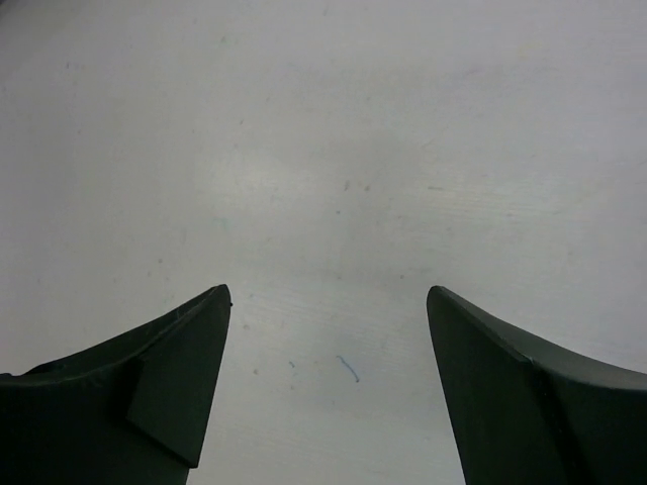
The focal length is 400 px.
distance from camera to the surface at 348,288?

Approximately 295 mm.

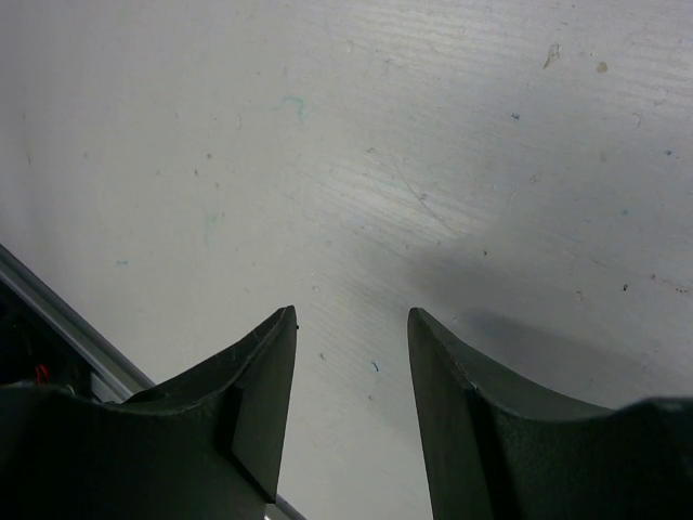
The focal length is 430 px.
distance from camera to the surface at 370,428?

Approximately 210 mm.

